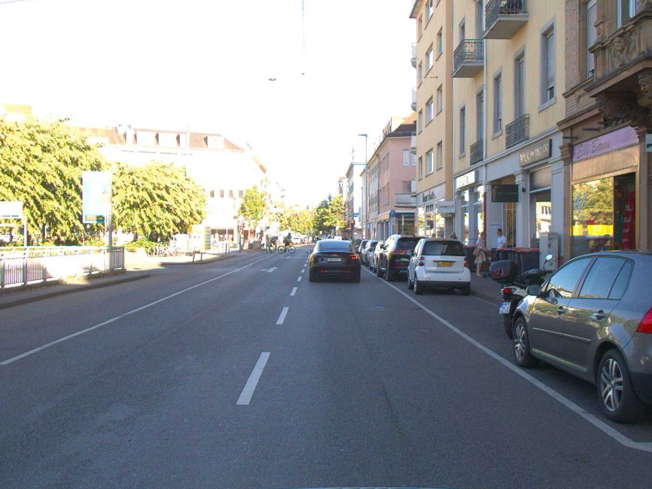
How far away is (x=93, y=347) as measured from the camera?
936 cm

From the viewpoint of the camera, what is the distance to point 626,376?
574cm

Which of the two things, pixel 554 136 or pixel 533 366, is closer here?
pixel 533 366

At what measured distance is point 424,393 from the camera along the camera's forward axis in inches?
262

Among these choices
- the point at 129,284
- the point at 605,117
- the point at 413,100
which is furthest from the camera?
the point at 413,100

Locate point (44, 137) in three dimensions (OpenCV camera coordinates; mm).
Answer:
(-15265, -5534, 36556)

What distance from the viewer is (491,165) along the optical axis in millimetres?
27370

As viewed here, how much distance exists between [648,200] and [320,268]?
11.5 m

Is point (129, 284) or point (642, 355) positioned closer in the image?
point (642, 355)

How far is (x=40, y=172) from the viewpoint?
35.3 metres

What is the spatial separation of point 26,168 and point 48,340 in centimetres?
2804

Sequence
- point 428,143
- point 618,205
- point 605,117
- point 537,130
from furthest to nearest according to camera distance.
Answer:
1. point 428,143
2. point 537,130
3. point 618,205
4. point 605,117

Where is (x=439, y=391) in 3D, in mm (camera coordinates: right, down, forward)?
(1166, 1438, 6820)

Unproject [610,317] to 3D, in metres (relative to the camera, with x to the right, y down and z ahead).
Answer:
(2.61, 0.64, 6.04)

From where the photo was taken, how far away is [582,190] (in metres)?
17.9

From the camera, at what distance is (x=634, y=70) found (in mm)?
12324

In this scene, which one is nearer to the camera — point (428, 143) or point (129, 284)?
point (129, 284)

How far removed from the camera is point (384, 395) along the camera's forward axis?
6.51m

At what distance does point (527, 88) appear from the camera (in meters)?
22.5

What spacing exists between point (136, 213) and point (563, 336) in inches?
1776

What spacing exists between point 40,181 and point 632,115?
101 feet

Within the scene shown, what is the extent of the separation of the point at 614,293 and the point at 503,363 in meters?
2.56

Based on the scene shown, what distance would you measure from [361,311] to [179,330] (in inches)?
176
